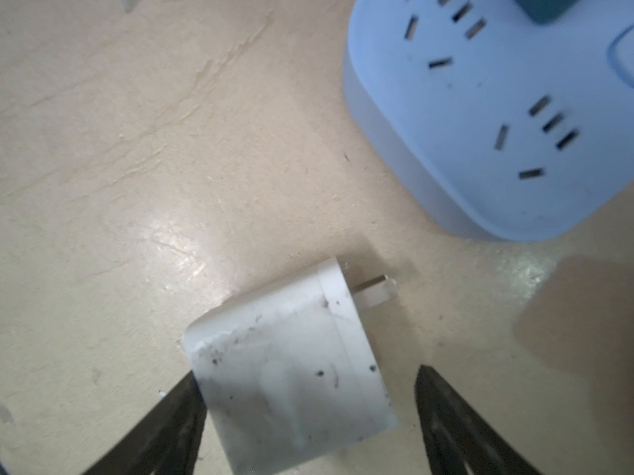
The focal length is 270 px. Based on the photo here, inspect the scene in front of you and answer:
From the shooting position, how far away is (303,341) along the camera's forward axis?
85mm

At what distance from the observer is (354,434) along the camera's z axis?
0.086 meters

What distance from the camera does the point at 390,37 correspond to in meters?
0.084

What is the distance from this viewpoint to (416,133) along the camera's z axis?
84 millimetres

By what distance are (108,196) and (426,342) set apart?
0.503 feet

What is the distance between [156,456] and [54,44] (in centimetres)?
16.3

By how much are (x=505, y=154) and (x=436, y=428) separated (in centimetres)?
8.7

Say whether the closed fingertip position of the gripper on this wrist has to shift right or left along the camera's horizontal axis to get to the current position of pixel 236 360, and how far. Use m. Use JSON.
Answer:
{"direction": "left", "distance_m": 0.025}

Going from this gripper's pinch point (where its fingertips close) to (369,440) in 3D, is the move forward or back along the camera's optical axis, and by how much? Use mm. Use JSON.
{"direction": "forward", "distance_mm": 22}

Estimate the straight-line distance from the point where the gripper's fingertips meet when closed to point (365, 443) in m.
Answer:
0.046

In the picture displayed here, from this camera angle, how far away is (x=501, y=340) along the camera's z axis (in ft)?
0.382

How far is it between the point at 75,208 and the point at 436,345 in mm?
171

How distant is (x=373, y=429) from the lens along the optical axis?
86 millimetres

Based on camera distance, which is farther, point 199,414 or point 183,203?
point 183,203

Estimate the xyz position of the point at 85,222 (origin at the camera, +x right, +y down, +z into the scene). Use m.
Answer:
(-0.105, -0.006, 0.119)

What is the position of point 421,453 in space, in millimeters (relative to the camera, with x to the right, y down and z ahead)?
(46, 88, 118)

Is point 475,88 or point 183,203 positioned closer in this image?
point 475,88

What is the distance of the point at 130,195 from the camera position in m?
0.118

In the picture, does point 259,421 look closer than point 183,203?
Yes

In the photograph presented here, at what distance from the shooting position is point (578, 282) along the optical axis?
116mm

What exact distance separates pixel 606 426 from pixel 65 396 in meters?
0.238

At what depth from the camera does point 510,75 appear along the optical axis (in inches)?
3.23

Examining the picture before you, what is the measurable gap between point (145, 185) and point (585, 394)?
0.685 ft

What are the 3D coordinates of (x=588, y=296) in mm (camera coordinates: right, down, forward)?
(115, 23, 116)

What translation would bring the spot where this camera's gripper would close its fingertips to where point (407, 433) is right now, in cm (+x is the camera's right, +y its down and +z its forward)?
(4.0, 3.0, 2.2)
